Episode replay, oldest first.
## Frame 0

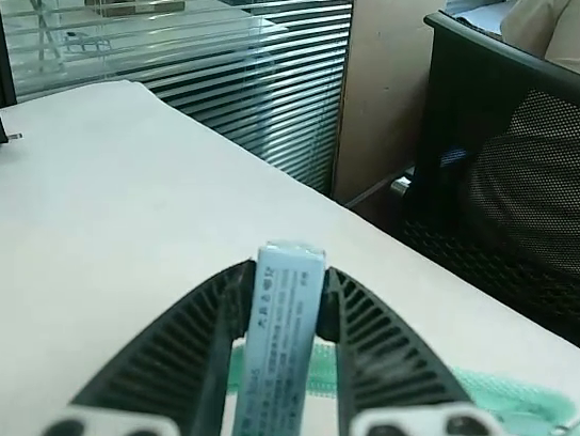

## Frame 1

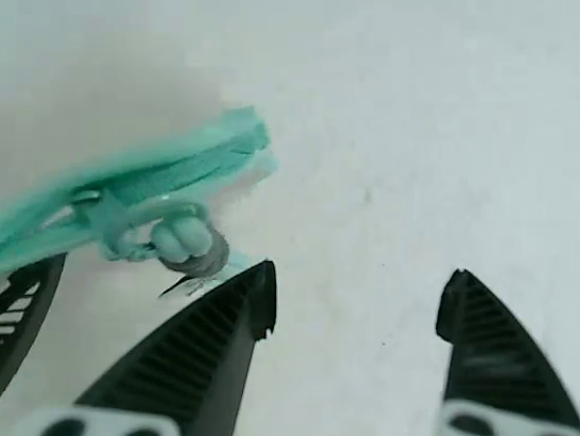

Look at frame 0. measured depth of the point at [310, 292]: 12.9 cm
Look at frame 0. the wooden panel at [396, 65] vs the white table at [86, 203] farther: the wooden panel
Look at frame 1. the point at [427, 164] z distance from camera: 32.8 cm
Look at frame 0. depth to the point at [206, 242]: 48.5 cm
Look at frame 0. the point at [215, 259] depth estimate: 46.7 cm
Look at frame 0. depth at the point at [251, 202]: 55.2 cm
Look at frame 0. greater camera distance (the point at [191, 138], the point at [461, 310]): the point at [191, 138]
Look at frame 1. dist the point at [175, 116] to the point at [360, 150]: 13.6 cm
